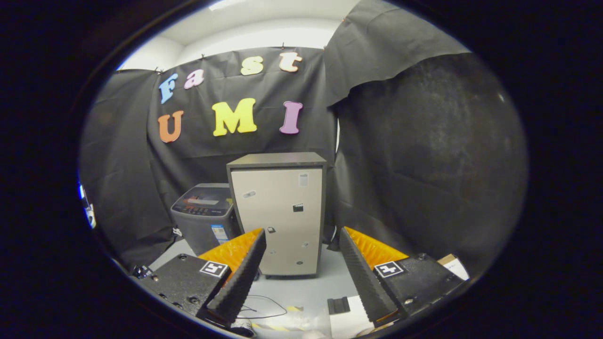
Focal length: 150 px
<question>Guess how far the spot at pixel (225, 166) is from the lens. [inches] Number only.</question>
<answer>43.6</answer>
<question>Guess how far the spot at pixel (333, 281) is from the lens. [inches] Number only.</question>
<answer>29.0</answer>
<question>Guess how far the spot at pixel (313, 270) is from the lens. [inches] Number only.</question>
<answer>28.1</answer>
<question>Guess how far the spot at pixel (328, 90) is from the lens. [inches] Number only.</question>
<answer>39.3</answer>
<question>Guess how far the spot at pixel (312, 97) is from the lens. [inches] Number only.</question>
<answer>42.4</answer>
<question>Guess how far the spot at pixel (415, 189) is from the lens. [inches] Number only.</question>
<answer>19.8</answer>
